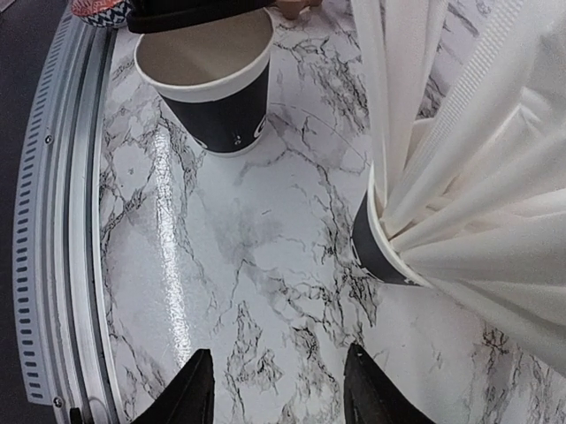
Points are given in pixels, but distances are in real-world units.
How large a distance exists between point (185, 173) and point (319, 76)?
15.9 centimetres

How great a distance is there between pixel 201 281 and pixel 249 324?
5.0 cm

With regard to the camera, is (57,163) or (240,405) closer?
(240,405)

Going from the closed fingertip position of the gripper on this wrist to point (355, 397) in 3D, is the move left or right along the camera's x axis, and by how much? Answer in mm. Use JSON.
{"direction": "right", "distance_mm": 23}

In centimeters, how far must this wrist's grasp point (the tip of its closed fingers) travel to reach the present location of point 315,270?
13.6

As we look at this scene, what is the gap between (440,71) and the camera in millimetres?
280

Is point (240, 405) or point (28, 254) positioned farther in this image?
point (28, 254)

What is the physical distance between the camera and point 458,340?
0.204 m

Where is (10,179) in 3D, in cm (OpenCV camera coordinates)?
(-31.6, -3.6, 26.5)

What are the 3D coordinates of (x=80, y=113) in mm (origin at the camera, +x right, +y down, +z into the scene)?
(-220, -109, 283)

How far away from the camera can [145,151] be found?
0.261 metres

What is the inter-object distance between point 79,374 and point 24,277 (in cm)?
11.5

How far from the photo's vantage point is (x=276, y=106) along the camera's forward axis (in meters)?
0.269

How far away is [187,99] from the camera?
0.535ft

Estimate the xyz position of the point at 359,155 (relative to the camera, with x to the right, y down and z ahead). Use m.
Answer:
(0.072, -0.047, 0.252)

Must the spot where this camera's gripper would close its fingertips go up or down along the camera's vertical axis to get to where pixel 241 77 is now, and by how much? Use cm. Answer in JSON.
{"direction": "up", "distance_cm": 12.5}

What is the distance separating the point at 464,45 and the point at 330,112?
225 mm

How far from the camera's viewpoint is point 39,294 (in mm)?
226

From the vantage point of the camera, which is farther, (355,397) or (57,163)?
(57,163)

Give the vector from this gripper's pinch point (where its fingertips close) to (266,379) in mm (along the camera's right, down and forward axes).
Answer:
(-8, 74, 110)

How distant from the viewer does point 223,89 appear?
0.523 feet

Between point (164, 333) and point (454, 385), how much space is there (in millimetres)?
240

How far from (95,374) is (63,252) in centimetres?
11.6

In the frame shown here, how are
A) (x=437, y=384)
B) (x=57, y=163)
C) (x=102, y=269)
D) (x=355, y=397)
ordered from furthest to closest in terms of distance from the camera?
1. (x=57, y=163)
2. (x=102, y=269)
3. (x=437, y=384)
4. (x=355, y=397)

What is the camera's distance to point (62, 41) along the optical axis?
32.9 centimetres

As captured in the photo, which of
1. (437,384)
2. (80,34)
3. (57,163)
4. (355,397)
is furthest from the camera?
(80,34)

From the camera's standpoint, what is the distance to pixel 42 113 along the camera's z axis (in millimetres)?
289
